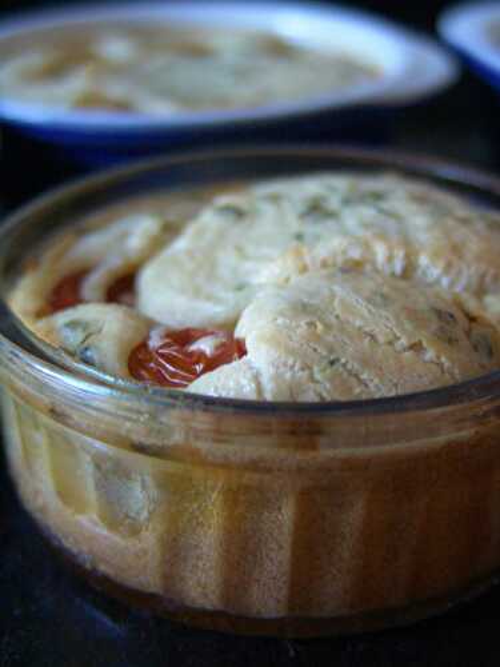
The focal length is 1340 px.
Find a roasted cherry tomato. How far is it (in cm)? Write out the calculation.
Pixel: (183, 356)
Endpoints: (128, 368), (244, 344)
Size in the image = √((244 − 128)² + (368 − 344)²) = 118 px
Actual size ≈ 2.3 cm
Distance from the camera = focal length × actual size / size in the image = 1340 × 2.3 / 118 = 26.1 cm
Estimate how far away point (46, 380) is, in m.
0.249
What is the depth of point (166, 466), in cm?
24.2
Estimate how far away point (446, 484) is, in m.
0.246
